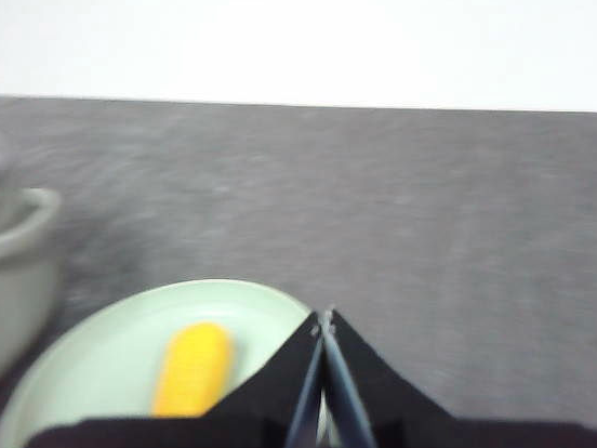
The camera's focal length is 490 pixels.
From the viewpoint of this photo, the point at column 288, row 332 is 36.3 cm away.
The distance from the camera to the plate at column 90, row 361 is 35.4 cm.
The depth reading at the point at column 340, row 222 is 50.3 cm.
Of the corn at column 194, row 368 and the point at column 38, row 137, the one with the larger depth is the point at column 38, row 137.
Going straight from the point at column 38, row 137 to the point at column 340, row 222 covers 49.3 cm.
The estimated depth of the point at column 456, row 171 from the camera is 57.7 cm.
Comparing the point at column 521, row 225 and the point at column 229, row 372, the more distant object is the point at column 521, row 225.
